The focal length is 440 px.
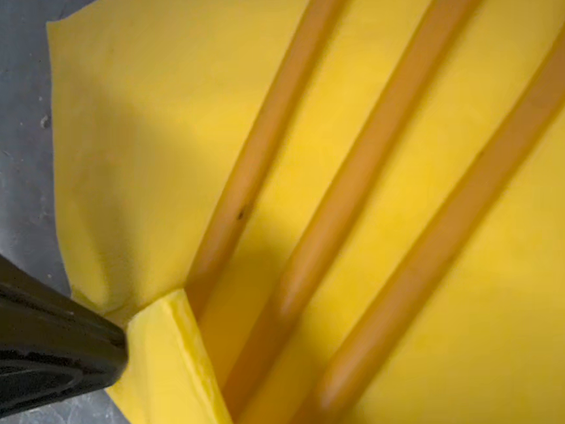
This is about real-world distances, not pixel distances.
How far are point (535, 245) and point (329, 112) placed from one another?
0.052 m

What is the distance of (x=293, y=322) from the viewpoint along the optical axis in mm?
110

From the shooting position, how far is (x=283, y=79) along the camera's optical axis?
4.76 inches

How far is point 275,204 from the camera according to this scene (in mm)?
118

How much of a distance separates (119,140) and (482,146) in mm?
107

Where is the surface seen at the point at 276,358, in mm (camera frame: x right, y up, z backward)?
(-2, -35, -110)

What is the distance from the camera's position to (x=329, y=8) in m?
0.118

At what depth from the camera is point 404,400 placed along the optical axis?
9.7cm

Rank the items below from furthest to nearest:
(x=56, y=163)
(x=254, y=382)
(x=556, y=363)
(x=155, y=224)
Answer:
(x=56, y=163)
(x=155, y=224)
(x=254, y=382)
(x=556, y=363)

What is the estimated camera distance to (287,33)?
125 millimetres

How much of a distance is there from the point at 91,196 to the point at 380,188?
9.7 cm

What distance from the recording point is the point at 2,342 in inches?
3.59

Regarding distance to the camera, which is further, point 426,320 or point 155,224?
point 155,224

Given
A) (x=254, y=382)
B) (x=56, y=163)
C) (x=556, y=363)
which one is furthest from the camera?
(x=56, y=163)

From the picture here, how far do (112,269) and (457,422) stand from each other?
0.104 meters

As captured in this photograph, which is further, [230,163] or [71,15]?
[71,15]

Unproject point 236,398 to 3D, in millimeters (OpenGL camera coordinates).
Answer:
(-13, -46, -112)

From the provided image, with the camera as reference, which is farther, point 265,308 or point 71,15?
point 71,15

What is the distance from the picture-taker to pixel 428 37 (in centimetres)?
10.9

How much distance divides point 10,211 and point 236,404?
0.128 meters

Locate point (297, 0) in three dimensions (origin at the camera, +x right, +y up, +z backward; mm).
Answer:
(3, 53, -125)

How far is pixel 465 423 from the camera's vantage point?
92 millimetres
